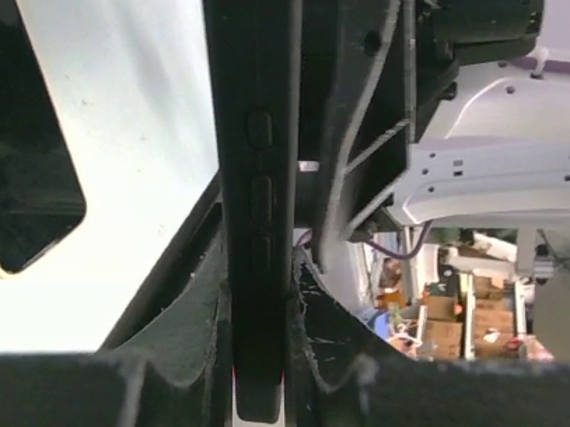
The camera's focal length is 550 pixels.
### How far into the scene is the surface at x=276, y=196, counting from the camera? Use cm. Format: JSON
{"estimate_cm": 9.0}

### Work out how far the surface at x=179, y=154 is from the camera's viewpoint. Use cm. Format: JSON
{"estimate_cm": 44.3}

### From where this photo was taken, how far away is the surface at x=447, y=349? Use cm. Format: JSON
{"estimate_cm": 443.5}

### Out of the surface at x=331, y=352 and the surface at x=203, y=237, which one is the farther away? Format: JSON
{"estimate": "surface at x=203, y=237"}

### Work out which of the surface at x=488, y=214 and the surface at x=553, y=4 is closer to the camera. Format: JSON
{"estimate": "surface at x=488, y=214"}

### How far is the surface at x=276, y=196 located from the surface at x=553, y=4? Use cm. Format: JSON
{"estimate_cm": 71.3}

### Let me check the distance from the surface at x=179, y=154 to the surface at x=488, y=214. Use cm. Format: JSON
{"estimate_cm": 28.3}

### Say how far the surface at x=447, y=349 is from the surface at x=331, y=352. Use cm. Format: JSON
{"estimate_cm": 466.4}

